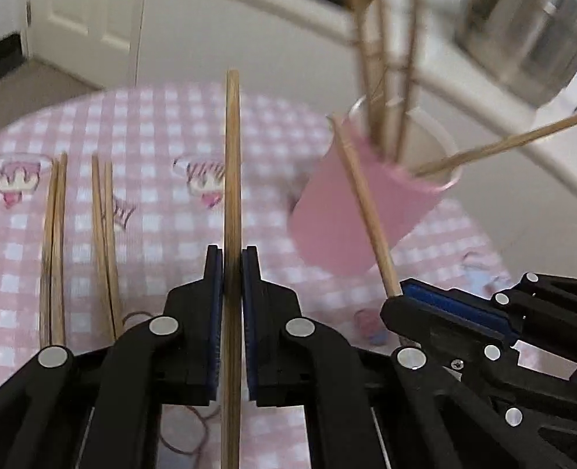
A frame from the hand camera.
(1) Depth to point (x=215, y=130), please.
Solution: approximately 31.1 centimeters
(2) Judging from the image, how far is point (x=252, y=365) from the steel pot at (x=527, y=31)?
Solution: approximately 64.8 centimeters
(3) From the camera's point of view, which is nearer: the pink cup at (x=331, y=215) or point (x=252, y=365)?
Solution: point (x=252, y=365)
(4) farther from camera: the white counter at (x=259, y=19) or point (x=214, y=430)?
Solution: the white counter at (x=259, y=19)
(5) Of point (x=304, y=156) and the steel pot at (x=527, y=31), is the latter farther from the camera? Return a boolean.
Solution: true
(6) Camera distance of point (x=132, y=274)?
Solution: approximately 21.5 centimeters
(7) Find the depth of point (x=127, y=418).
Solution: approximately 5.4 centimeters
